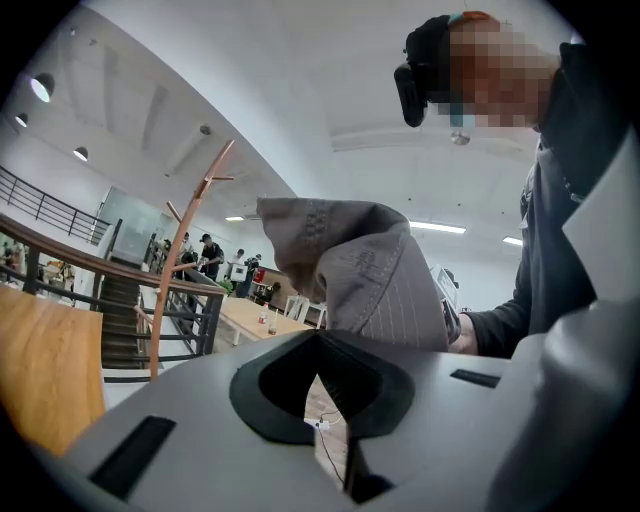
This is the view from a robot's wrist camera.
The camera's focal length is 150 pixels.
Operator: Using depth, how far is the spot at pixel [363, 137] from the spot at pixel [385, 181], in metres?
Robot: 0.964
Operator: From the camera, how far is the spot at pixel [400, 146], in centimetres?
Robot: 172.0
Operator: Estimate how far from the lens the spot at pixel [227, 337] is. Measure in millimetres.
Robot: 2055
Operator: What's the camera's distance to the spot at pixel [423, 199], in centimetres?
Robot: 255.2
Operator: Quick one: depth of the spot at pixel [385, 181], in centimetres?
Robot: 249.3
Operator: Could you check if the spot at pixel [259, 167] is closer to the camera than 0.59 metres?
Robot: no
